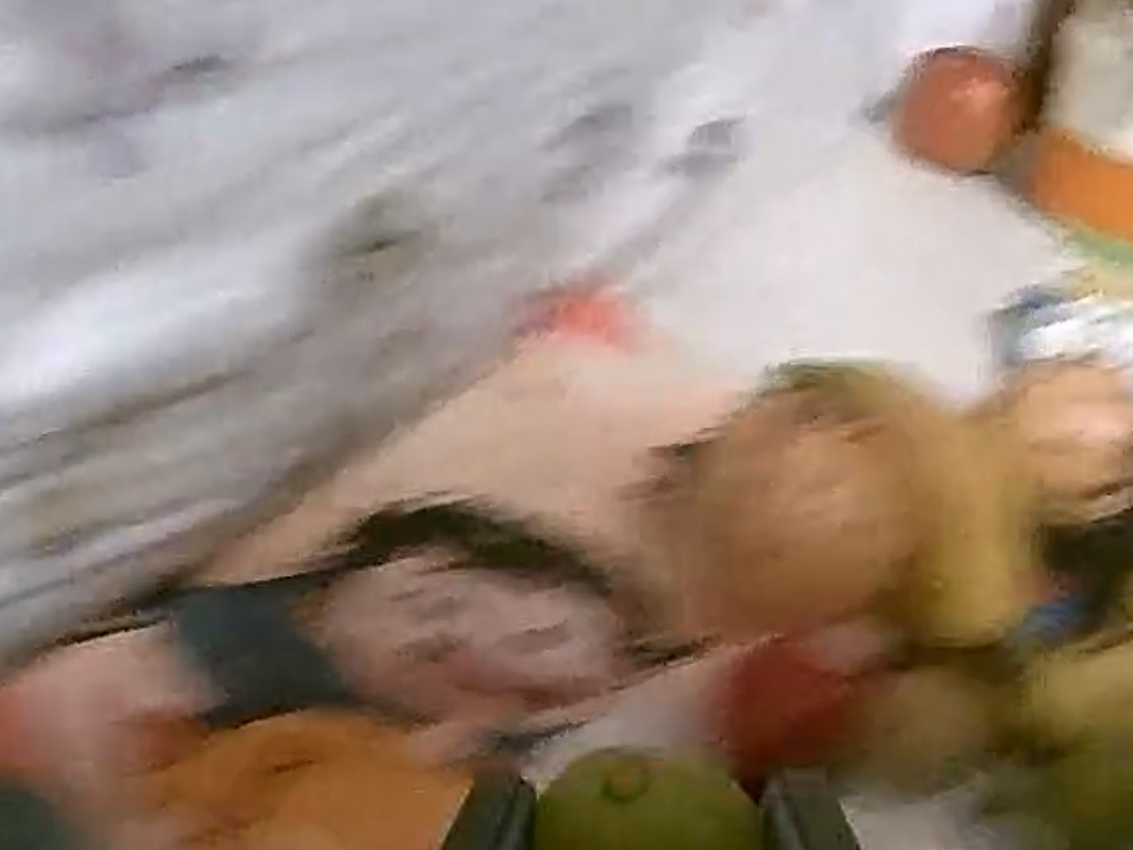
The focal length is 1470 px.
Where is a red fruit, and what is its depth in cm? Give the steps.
Position in the image: (781, 704)
Endpoints: (719, 687), (841, 748)
Size in the image = √((841 - 719)² + (748 - 687)²) = 136 px
Physical size ≈ 2.7 cm
Distance = focal length × physical size / size in the image = 1470 × 2.7 / 136 = 29.2 cm
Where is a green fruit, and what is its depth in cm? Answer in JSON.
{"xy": [648, 847], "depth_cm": 14.2}
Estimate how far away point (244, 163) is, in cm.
21.9
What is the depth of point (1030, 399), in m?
0.381
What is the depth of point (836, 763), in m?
0.288
